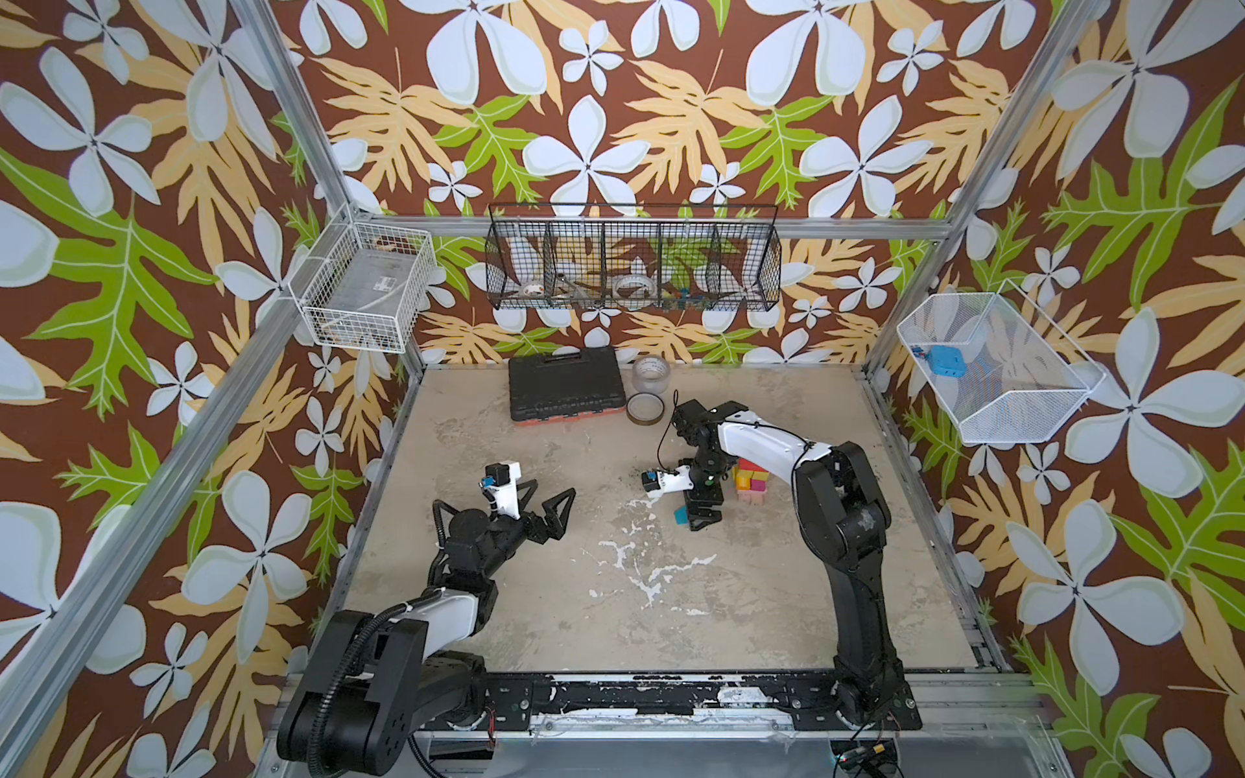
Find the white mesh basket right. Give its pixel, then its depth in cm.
(1023, 375), 78.4 cm
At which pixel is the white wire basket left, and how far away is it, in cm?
(366, 287), 87.6 cm
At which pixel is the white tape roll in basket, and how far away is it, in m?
(628, 285), 0.998 m
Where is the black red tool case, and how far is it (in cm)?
(569, 385), 114.6 cm
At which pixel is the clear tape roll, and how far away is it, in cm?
(651, 373), 121.3 cm
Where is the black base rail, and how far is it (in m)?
(816, 701), 0.756 m
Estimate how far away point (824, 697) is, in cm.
76.0
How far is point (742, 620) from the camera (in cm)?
84.3
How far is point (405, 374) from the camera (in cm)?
123.1
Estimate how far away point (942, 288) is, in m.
1.012
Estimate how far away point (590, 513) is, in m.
0.969
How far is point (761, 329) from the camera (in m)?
1.178
